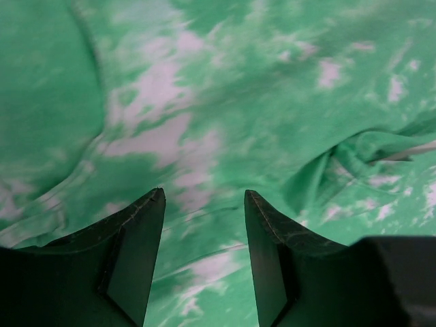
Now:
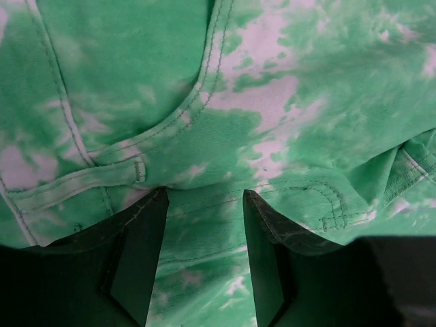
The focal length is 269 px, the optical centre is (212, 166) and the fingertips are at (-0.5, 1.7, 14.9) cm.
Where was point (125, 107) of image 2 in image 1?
[41, 168]
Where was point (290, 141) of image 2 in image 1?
[211, 169]
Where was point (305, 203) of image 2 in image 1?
[236, 221]
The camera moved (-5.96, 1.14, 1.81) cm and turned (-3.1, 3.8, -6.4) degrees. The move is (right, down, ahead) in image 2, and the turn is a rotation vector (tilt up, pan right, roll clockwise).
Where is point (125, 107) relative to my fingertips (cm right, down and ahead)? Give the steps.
In image 1: (41, 168)
Lens distortion: small
Corrected for the turn = (41, 168) rotated by (3.1, -3.8, 6.4) degrees = (16, 132)
Shift in x = 16 - 125 = -109 px
Pixels from centre = 16 - 212 = -196 px
Depth = (focal length × move right - pixels from centre × move ahead) / shift = (269 × (-5.96) - (-196) × 1.81) / (-109) = (-1603.24 - (-354.76)) / (-109) = -1248.48 / (-109) = 11.5 cm
Right of the camera = (x - centre x) × depth / focal length = (125 - 212) × 11.5 / 269 = -3.7 cm
Down from the camera = (y - centre y) × depth / focal length = (107 - 166) × 11.5 / 269 = -2.5 cm
Offset = (right, down, depth) - fingertips = (-3.7, -2.5, 11.5) - (-0.5, 1.7, 14.9) = (-3.2, -4.2, -3.4) cm
If I closed now, would that point be between the fingertips? no
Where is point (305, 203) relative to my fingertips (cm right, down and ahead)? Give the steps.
In image 1: (236, 221)
Lens distortion: small
Corrected for the turn = (236, 221) rotated by (3.1, -3.8, 6.4) degrees = (213, 207)
Shift in x = 213 - 305 = -92 px
Pixels from centre = 213 - 212 = 1 px
Depth = (focal length × move right - pixels from centre × move ahead) / shift = (269 × (-5.96) - 1 × 1.81) / (-92) = (-1603.24 - 1.81) / (-92) = -1605.05 / (-92) = 17.4 cm
Right of the camera = (x - centre x) × depth / focal length = (305 - 212) × 17.4 / 269 = 6.0 cm
Down from the camera = (y - centre y) × depth / focal length = (203 - 166) × 17.4 / 269 = 2.4 cm
Offset = (right, down, depth) - fingertips = (6.0, 2.4, 17.4) - (-0.5, 1.7, 14.9) = (6.5, 0.7, 2.5) cm
If I closed now, would that point be between the fingertips? no
